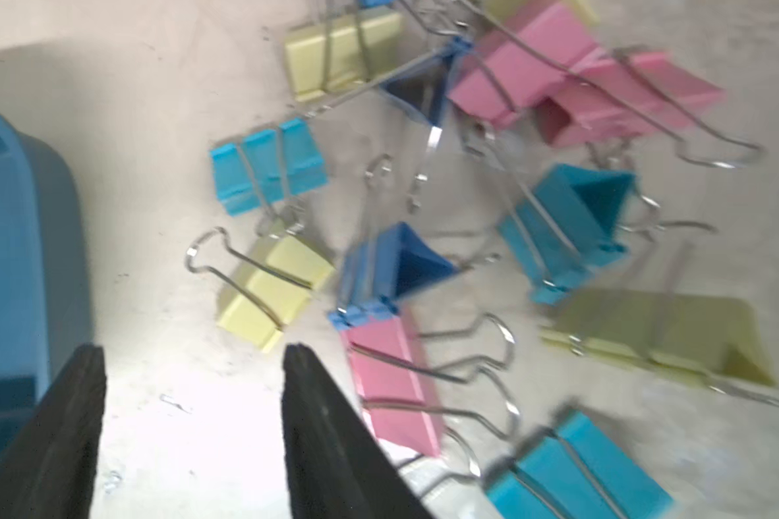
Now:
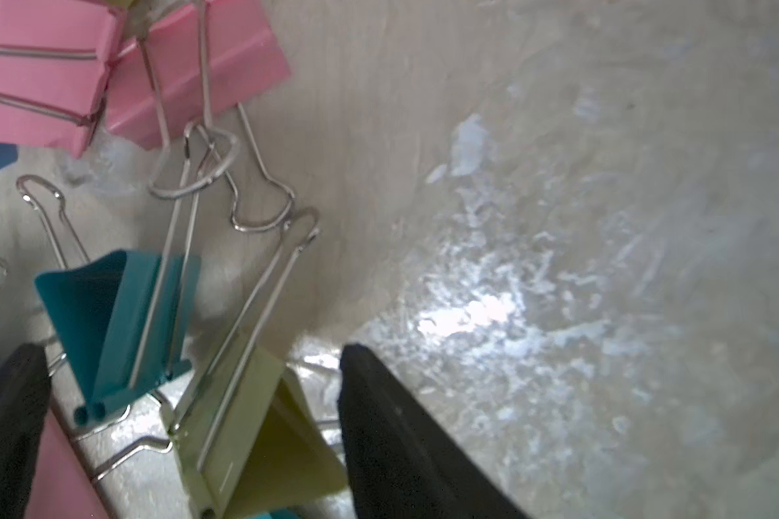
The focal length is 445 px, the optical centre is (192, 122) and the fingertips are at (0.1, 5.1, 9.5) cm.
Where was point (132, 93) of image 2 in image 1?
[591, 103]
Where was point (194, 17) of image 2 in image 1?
[617, 68]
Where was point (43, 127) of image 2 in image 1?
[492, 105]
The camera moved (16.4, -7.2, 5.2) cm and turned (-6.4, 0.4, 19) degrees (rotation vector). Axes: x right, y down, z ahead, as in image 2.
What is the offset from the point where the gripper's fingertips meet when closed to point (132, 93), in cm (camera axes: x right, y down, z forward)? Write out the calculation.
Same point in image 1: (591, 103)
Lens distortion: small
Corrected for the turn = (591, 103) rotated by (6.4, -0.4, -19) degrees = (560, -78)
Shift in x = 560 - 132 = 428 px
Pixels from centre = 560 - 192 = 368 px
Depth = (focal length * move right - pixels from centre * move ahead) / shift = (445 * 16.4 - 368 * 5.2) / 428 = (7298 - 1913.6) / 428 = 5384.4 / 428 = 12.6 cm
Right of the camera = (x - centre x) * depth / focal length = (132 - 192) * 12.6 / 445 = -1.7 cm
Down from the camera = (y - centre y) * depth / focal length = (93 - 122) * 12.6 / 445 = -0.8 cm
From the fingertips = (right, down, depth) - fingertips = (-1.7, -0.8, 12.6) - (0.1, 5.1, 9.5) = (-1.8, -5.9, 3.1) cm
Between the fingers? no
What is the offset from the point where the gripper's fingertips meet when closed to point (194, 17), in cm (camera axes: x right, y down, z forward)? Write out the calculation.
Same point in image 1: (617, 68)
Lens distortion: small
Corrected for the turn = (617, 68) rotated by (6.4, -0.4, -19) degrees = (577, -123)
Shift in x = 577 - 194 = 383 px
Pixels from centre = 577 - 192 = 385 px
Depth = (focal length * move right - pixels from centre * move ahead) / shift = (445 * 16.4 - 385 * 5.2) / 383 = (7298 - 2002) / 383 = 5296 / 383 = 13.8 cm
Right of the camera ≈ 0.1 cm
Down from the camera ≈ -3.0 cm
From the fingertips = (right, down, depth) - fingertips = (0.1, -3.0, 13.8) - (0.1, 5.1, 9.5) = (0.0, -8.1, 4.3) cm
Between the fingers? no
